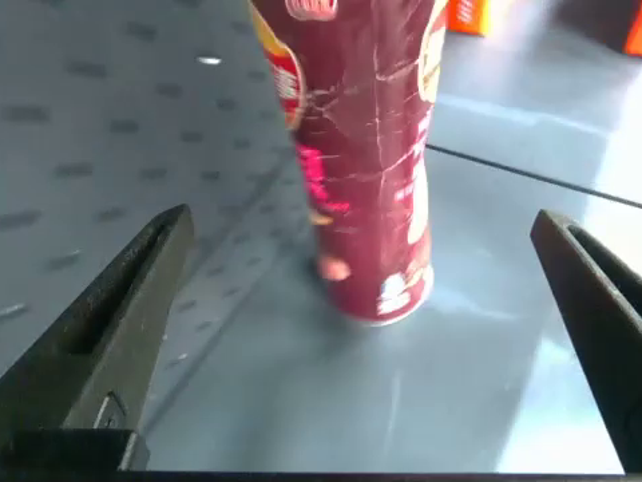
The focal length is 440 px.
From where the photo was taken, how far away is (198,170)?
21.9 cm

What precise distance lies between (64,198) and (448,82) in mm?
318

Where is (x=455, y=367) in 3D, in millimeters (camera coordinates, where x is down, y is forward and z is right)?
(66, 229, 70)

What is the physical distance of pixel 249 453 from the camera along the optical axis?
21.6cm

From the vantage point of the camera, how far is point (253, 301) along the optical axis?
0.887ft

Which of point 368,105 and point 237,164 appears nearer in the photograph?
point 368,105

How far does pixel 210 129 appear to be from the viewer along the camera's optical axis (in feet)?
0.710

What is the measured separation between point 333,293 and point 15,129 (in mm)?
161

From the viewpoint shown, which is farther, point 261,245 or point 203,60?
point 261,245

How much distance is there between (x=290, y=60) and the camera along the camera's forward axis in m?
0.138

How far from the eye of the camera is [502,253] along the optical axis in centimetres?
26.9

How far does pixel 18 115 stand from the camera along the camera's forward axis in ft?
0.470

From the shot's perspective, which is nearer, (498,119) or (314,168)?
(314,168)

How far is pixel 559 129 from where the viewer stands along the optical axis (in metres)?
0.330

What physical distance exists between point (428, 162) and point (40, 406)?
294mm

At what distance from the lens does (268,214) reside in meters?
0.277

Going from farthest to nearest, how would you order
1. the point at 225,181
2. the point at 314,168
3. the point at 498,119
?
the point at 498,119
the point at 225,181
the point at 314,168

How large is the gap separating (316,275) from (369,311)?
0.165 feet

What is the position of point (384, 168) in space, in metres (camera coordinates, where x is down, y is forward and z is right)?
(-0.027, 0.166, 0.024)

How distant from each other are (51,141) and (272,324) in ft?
0.486

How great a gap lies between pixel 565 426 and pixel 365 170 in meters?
0.155

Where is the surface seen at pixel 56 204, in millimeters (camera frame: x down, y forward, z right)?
(-13, 164, -97)

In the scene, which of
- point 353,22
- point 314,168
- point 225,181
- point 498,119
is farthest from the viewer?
point 498,119
